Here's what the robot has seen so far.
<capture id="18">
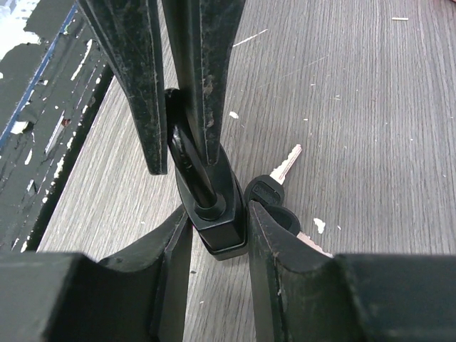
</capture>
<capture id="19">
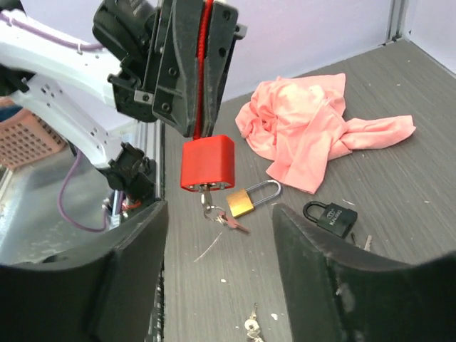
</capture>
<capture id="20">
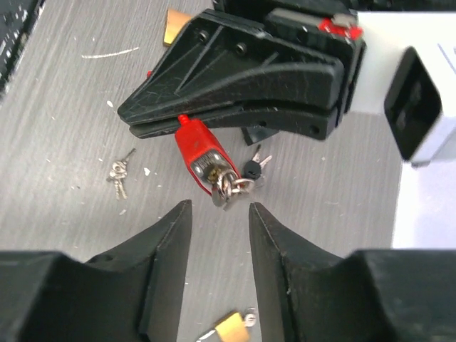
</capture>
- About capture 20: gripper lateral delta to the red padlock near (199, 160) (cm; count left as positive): 0.9
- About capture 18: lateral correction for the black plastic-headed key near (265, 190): right
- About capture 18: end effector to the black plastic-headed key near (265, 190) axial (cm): 3.4
